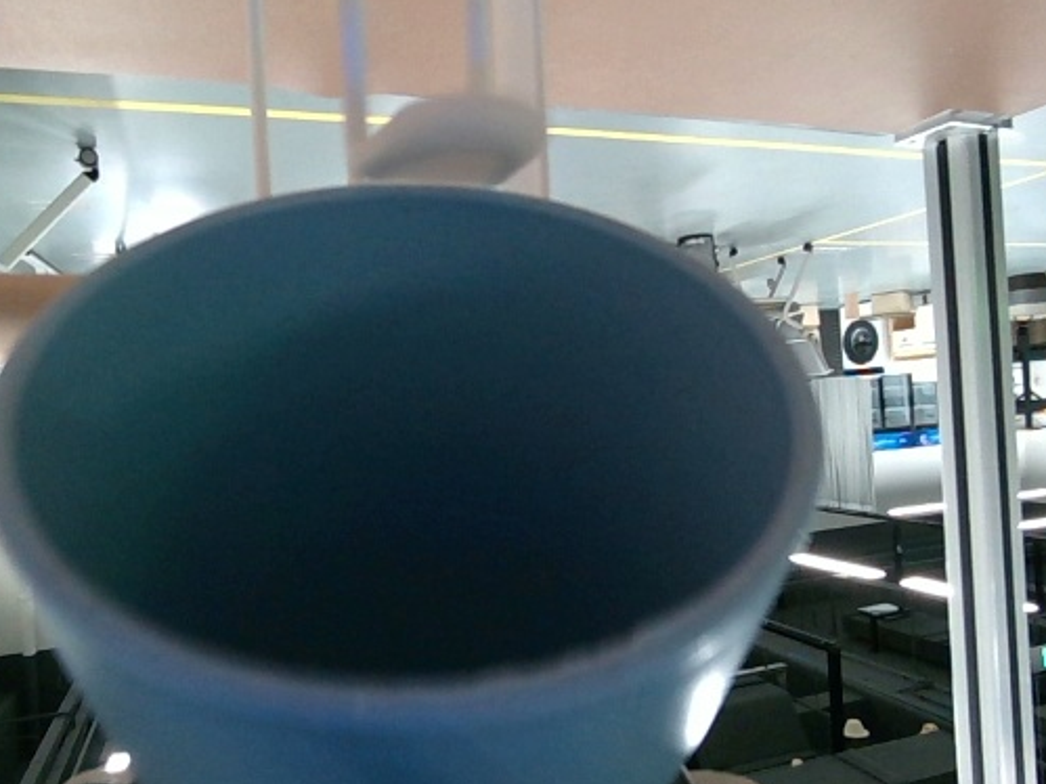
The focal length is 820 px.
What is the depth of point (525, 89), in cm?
16.4
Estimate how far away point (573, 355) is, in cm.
13.7
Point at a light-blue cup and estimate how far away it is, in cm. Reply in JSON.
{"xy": [401, 585], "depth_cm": 16.8}
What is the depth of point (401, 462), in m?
0.154
